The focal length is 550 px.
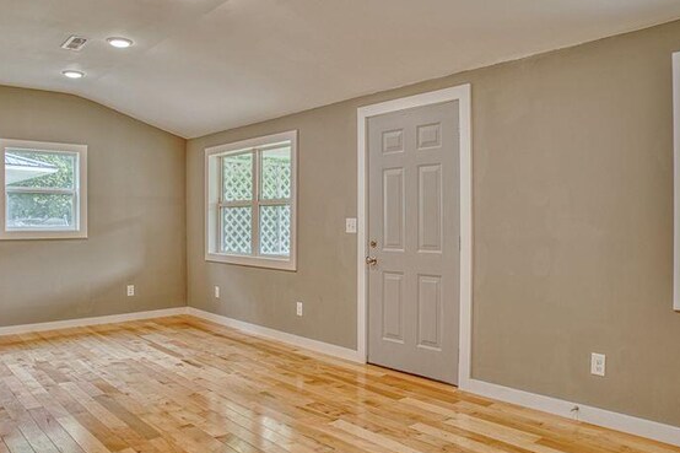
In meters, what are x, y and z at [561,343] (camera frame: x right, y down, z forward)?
(1.35, 0.71, 3.41)

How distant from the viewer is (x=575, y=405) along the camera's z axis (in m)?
3.34

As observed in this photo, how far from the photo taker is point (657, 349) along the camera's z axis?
3.02m

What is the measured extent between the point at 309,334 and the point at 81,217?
9.84ft

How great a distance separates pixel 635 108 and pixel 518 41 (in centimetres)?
78

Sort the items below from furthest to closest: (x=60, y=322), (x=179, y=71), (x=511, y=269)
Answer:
(x=60, y=322) → (x=179, y=71) → (x=511, y=269)

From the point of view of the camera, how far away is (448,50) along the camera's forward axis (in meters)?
3.65

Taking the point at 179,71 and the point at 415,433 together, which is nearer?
the point at 415,433

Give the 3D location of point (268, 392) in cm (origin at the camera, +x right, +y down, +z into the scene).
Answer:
(-50, 116, 386)

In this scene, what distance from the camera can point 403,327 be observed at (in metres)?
4.35

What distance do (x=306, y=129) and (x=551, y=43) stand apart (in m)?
2.44

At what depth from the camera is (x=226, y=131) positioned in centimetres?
625

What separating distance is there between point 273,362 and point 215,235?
2428 mm

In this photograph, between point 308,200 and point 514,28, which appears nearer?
point 514,28

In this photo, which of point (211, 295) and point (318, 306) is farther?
point (211, 295)

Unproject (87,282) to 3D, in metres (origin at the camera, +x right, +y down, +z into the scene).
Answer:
(-2.86, 0.64, 6.19)

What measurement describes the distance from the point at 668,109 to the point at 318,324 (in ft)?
10.6

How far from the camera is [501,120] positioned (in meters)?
3.71

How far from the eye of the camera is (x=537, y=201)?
3529 millimetres

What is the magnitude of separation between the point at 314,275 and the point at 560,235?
237cm

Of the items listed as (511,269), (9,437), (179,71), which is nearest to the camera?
(9,437)

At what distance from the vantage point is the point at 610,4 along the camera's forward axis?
2.86 meters

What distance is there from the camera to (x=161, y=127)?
664 centimetres
